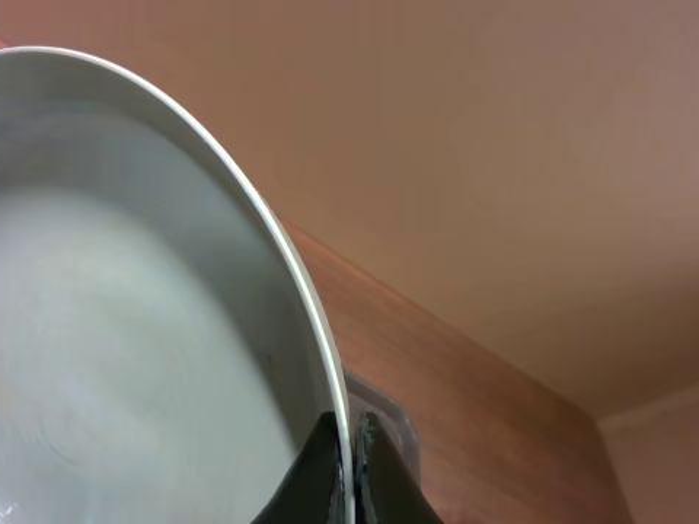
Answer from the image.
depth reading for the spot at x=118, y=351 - 5.1 inches.
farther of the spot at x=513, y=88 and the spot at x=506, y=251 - The spot at x=506, y=251.
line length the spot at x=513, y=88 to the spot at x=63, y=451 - 20.0 inches.
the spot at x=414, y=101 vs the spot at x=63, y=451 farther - The spot at x=414, y=101.
